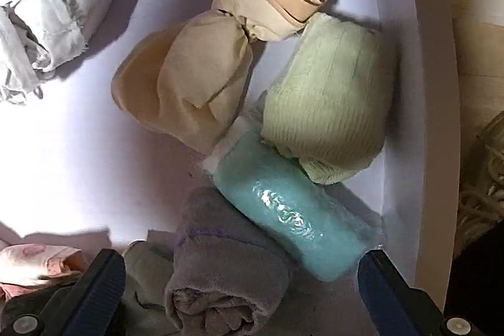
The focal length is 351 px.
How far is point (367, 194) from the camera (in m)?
0.229
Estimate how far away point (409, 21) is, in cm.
15.9
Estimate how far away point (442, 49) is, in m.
0.144
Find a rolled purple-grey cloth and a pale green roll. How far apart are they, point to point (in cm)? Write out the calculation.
Rolled purple-grey cloth: pixel (226, 271), depth ≈ 17.9 cm
Pale green roll: pixel (329, 90), depth ≈ 18.6 cm
Difference across the image ≈ 11.2 cm
Depth difference = 18.6 - 17.9 = 0.7 cm
Distance = √(difference across the image² + depth difference²) = √(11.2² + 0.7²) = 11.2 cm
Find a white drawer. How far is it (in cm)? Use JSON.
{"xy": [425, 101], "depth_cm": 14.7}
